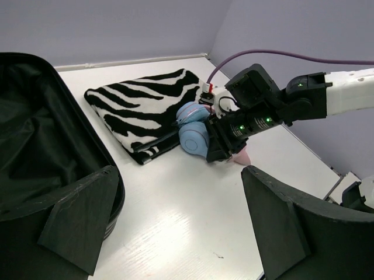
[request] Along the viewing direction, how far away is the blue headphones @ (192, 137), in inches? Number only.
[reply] 21.1
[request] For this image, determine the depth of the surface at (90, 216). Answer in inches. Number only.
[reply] 4.3
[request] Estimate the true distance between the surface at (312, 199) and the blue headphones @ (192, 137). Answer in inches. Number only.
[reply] 17.8
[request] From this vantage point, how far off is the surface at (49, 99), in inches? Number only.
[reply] 17.5
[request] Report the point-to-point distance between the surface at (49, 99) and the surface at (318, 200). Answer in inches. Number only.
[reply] 19.5
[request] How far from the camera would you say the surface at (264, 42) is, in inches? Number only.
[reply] 32.9
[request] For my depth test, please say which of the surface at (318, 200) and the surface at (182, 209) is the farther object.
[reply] surface at (182, 209)
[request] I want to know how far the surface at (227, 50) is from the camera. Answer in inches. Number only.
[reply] 37.8
